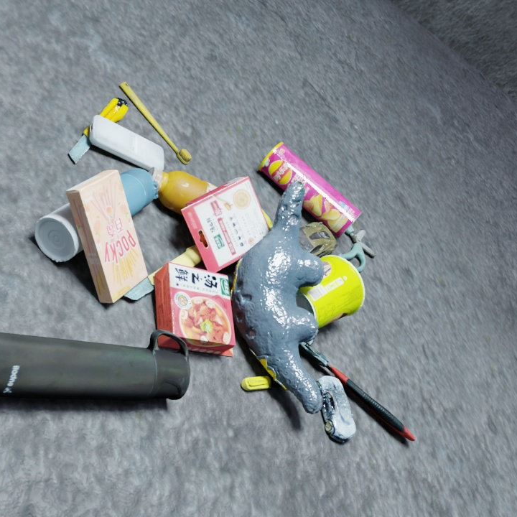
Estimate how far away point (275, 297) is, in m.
0.944
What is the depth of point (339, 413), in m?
0.989
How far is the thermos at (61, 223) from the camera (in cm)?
92.8
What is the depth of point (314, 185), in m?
1.254
